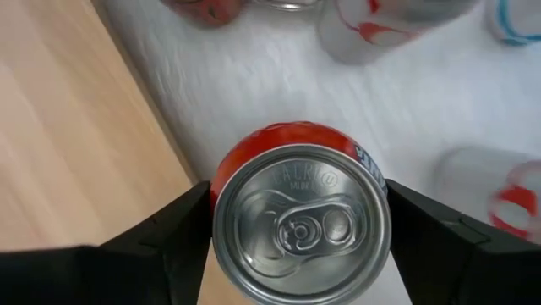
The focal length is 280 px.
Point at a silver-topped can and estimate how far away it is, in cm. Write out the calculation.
Pixel: (301, 230)
Edges: (214, 215), (388, 211)
Span in the image = √((388 - 214)² + (215 - 211)²) = 174 px
Real span ≈ 5.1 cm
Depth = focal length × real span / span in the image = 280 × 5.1 / 174 = 8.2 cm
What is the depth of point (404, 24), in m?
0.123
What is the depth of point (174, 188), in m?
0.196
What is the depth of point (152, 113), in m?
0.192
